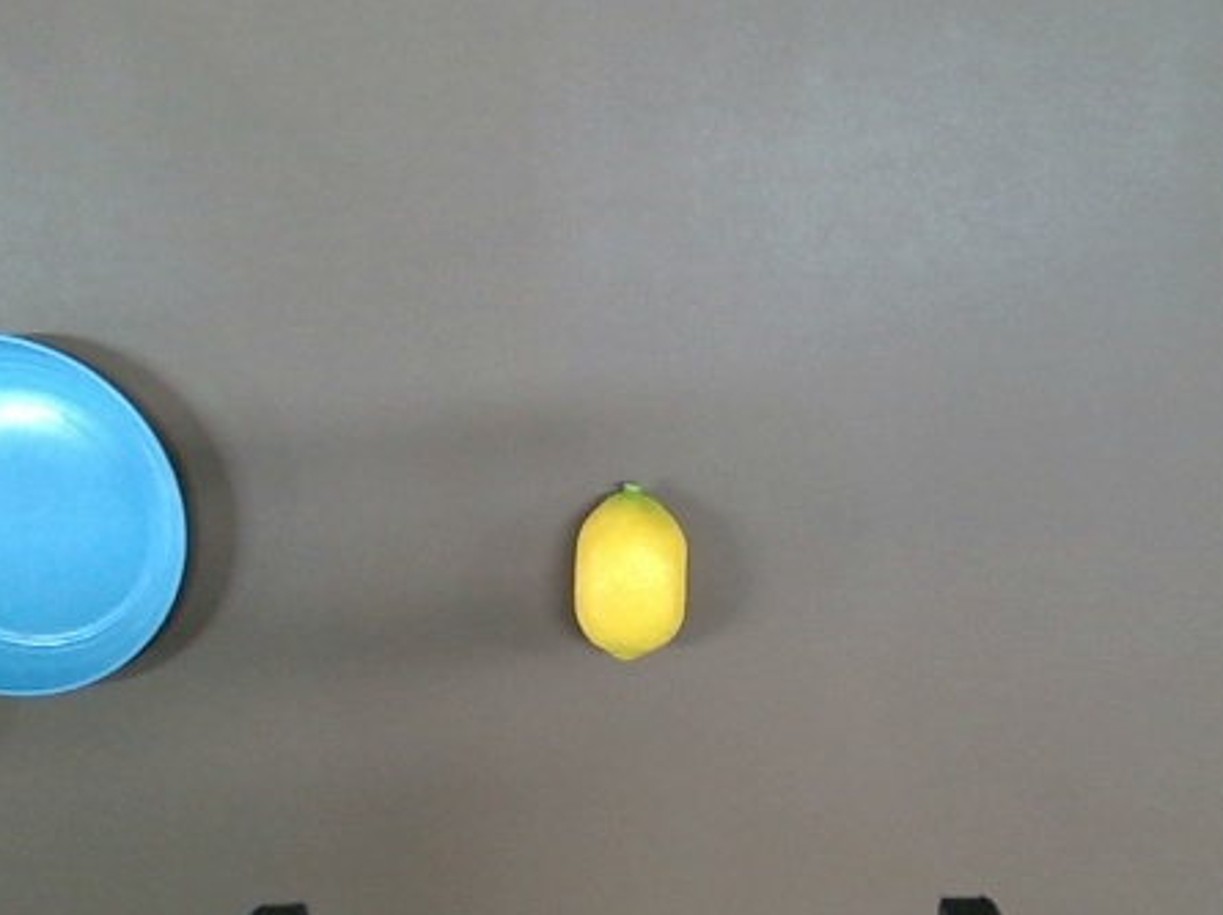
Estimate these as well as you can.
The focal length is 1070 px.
Looking at this picture, how long is the small oval yellow lemon (millimeters)? Format: JSON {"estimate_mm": 90}
The small oval yellow lemon is how far from the camera (millimeters)? Format: JSON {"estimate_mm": 528}
the small oval yellow lemon how wide
(in millimeters) Format: JSON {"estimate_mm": 56}
